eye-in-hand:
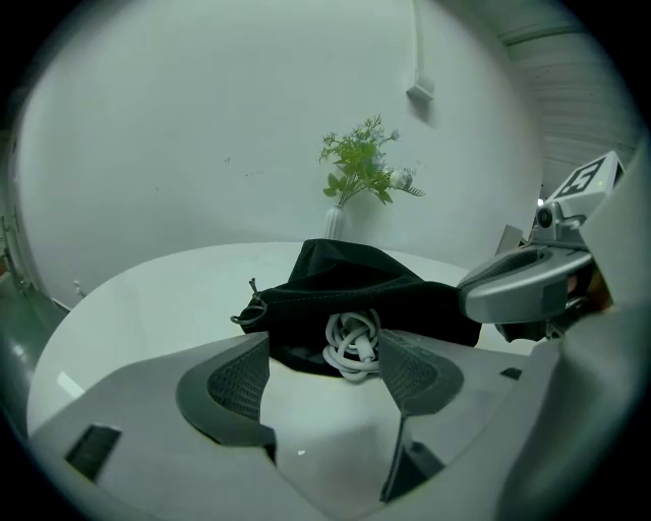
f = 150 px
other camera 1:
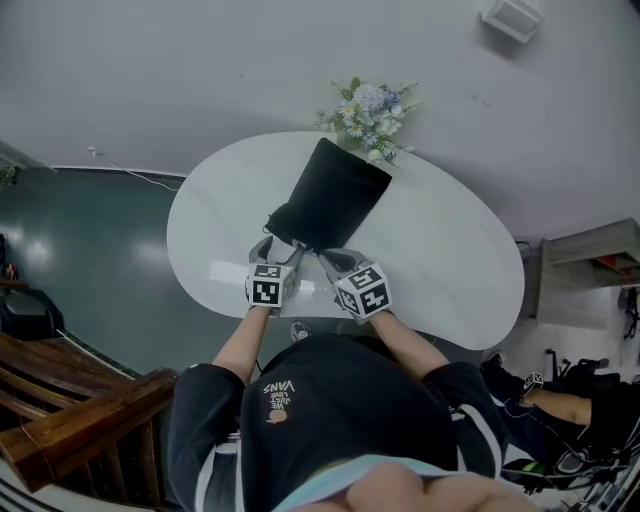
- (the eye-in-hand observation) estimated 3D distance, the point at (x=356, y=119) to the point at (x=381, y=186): 238 mm
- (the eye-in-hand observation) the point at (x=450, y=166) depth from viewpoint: 450 mm
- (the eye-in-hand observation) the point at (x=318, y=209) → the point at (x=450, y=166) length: 555 mm
